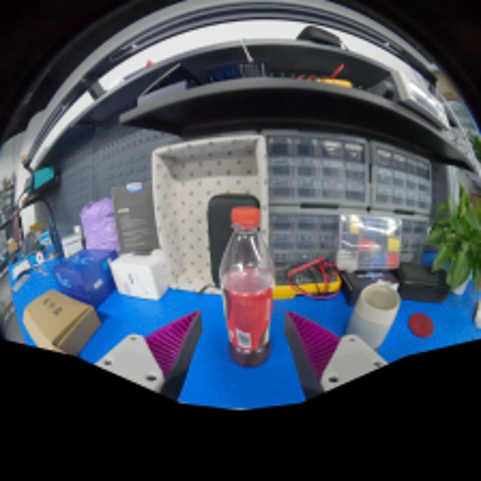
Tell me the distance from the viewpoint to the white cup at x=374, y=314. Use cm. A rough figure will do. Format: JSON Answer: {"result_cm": 21}
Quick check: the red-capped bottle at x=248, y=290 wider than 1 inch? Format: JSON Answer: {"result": true}
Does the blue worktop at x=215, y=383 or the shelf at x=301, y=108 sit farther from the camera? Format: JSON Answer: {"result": "shelf"}
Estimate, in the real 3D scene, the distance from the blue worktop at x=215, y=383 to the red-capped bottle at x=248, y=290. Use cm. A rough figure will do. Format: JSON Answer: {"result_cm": 18}
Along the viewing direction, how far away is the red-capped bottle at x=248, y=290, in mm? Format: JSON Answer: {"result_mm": 205}
